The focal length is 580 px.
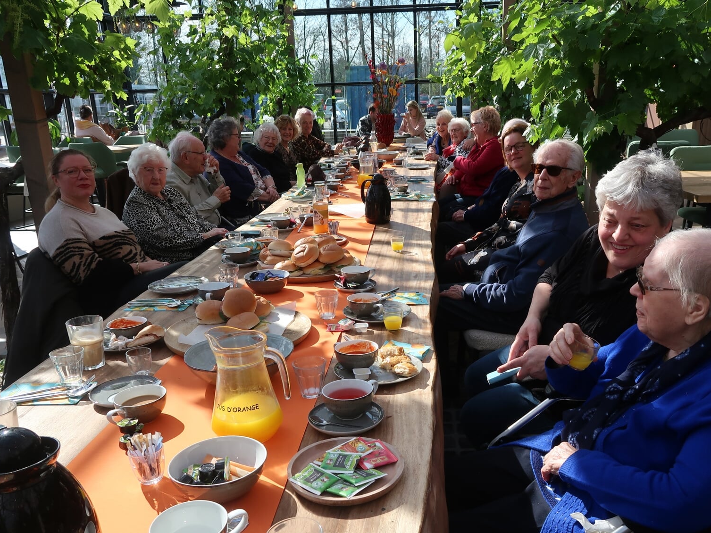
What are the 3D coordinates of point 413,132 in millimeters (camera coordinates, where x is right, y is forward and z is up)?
(931, 9302, 2158)

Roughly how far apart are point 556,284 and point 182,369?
145 centimetres

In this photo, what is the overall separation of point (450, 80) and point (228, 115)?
367 centimetres

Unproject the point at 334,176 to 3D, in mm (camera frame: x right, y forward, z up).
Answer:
(-185, 5219, 804)

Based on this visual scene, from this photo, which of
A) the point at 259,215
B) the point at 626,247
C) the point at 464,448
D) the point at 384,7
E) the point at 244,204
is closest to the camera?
the point at 626,247

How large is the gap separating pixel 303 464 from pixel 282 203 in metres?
3.19

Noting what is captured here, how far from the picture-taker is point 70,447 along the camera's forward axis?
4.35ft

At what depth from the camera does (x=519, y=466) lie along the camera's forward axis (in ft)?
5.57

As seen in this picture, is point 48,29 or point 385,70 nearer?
point 48,29

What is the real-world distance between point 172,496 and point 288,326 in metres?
0.80

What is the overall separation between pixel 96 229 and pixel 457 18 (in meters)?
9.59

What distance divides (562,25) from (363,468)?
2.13 m

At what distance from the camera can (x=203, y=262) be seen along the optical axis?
2.76 meters

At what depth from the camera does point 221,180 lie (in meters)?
4.74

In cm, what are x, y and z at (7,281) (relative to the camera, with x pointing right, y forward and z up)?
(-195, 341, -8)

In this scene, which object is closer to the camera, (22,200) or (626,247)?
(626,247)

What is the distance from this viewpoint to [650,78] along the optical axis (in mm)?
2478

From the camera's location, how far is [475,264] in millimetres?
3435

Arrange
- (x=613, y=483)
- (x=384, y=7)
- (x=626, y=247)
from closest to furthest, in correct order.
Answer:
1. (x=613, y=483)
2. (x=626, y=247)
3. (x=384, y=7)

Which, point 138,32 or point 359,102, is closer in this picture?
point 138,32

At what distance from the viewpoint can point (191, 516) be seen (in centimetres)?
100

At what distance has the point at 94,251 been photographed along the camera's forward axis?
289 centimetres

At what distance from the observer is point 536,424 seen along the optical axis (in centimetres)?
190
